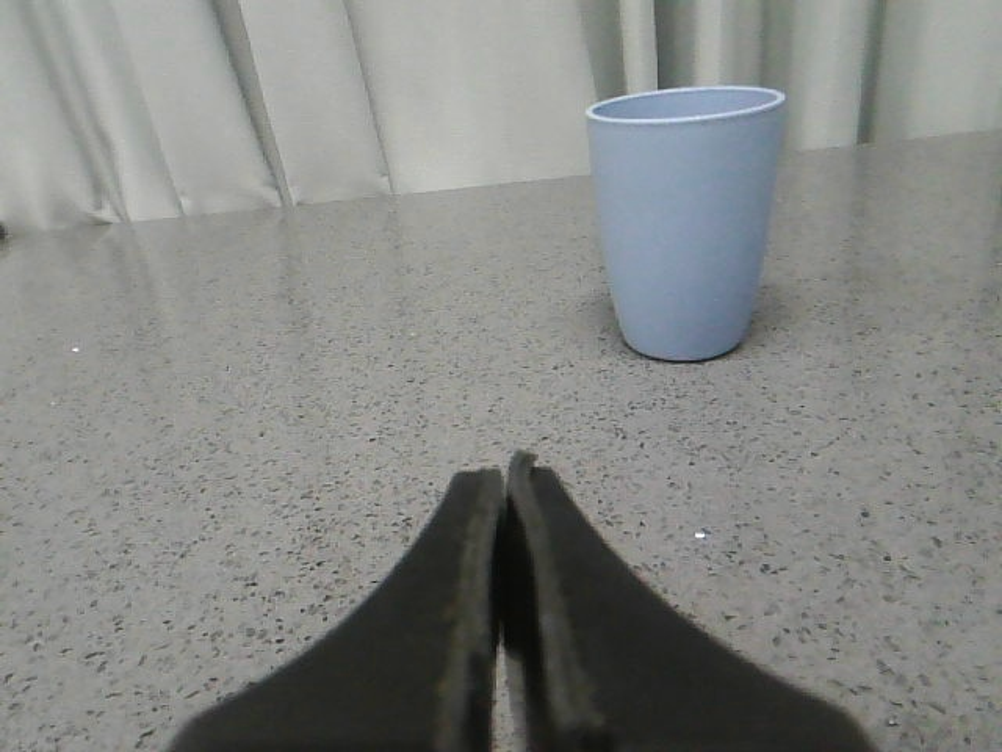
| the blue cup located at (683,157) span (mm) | 122 |
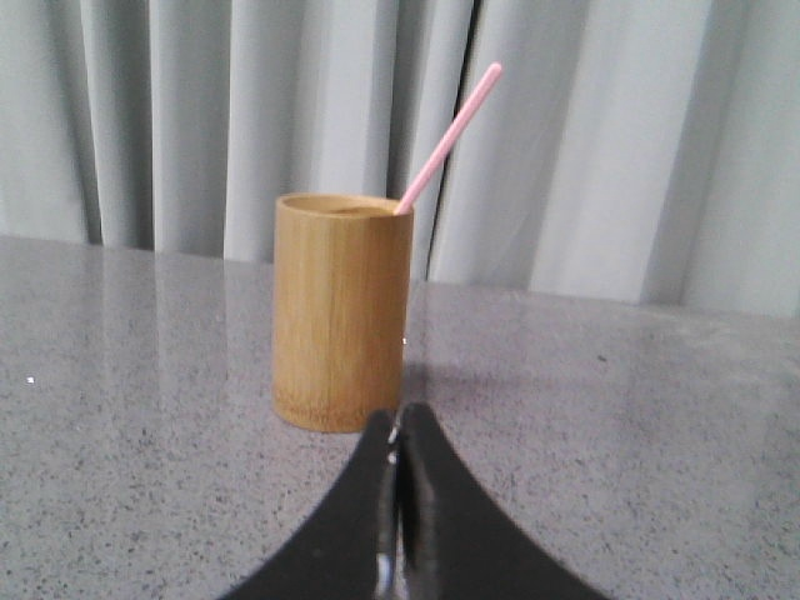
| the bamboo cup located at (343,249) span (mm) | 145 |
